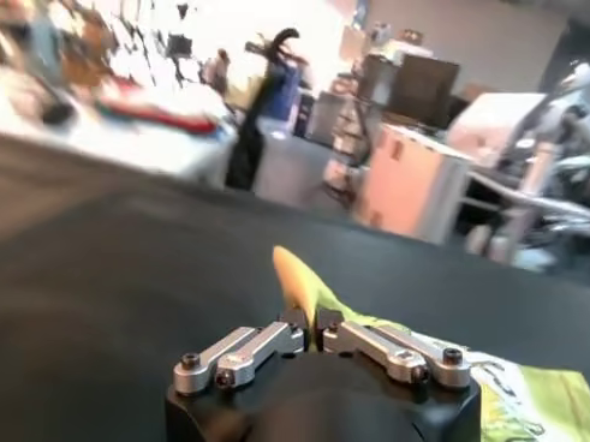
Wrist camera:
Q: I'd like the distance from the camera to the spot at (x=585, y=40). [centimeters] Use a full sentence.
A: The spot at (x=585, y=40) appears at a camera distance of 652.4 cm.
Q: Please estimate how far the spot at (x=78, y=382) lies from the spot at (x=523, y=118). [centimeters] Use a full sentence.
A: A straight line from the spot at (x=78, y=382) to the spot at (x=523, y=118) would be 257.7 cm long.
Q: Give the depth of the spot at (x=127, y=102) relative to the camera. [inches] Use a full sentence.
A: In this image, the depth of the spot at (x=127, y=102) is roughly 35.2 in.
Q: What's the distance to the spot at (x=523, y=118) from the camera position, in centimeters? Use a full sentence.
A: Relative to the camera, the spot at (x=523, y=118) sits at a depth of 225.9 cm.
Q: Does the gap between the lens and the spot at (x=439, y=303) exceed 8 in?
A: yep
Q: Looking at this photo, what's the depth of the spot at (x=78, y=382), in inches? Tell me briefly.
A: The spot at (x=78, y=382) sits 9.6 in from the camera.
